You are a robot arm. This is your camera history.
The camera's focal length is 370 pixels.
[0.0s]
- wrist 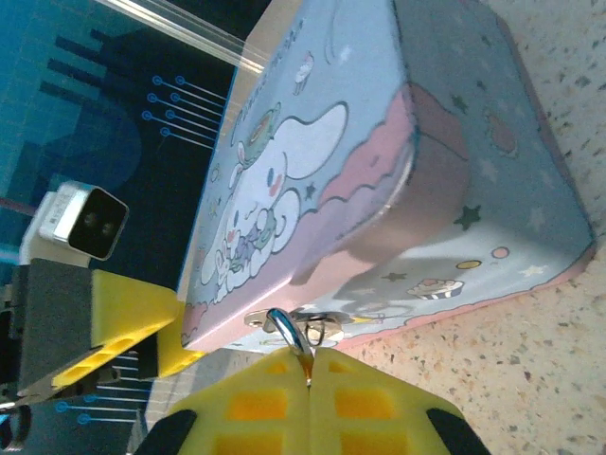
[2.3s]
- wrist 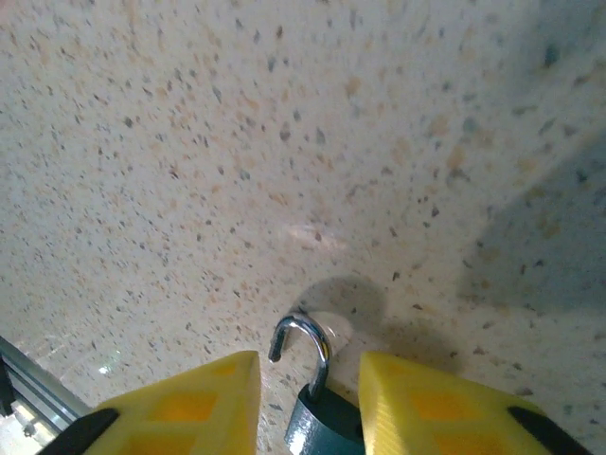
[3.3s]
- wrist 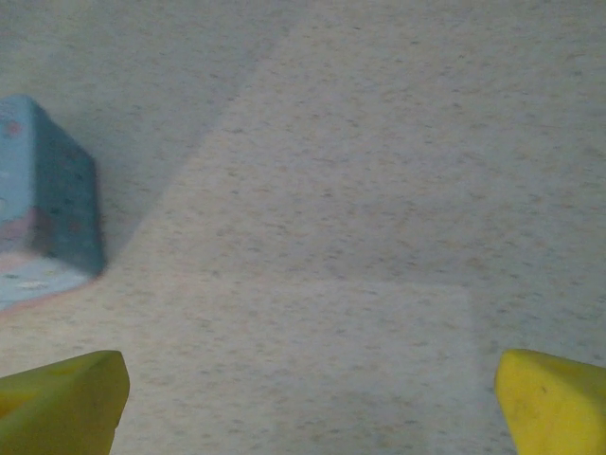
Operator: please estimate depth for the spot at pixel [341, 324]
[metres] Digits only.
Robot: 0.247
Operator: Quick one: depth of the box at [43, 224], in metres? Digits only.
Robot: 0.228
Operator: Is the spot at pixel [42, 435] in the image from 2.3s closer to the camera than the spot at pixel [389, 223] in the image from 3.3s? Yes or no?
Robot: No.
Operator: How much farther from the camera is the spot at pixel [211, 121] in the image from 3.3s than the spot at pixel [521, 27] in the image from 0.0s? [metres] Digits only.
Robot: 0.182
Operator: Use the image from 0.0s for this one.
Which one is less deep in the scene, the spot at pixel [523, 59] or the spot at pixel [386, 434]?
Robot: spot at pixel [386, 434]
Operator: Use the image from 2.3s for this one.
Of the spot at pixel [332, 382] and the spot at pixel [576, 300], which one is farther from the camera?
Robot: spot at pixel [332, 382]
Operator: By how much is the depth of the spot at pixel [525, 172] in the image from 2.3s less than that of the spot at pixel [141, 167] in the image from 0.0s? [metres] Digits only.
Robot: 0.634
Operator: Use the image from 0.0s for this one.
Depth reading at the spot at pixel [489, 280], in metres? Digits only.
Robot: 0.109
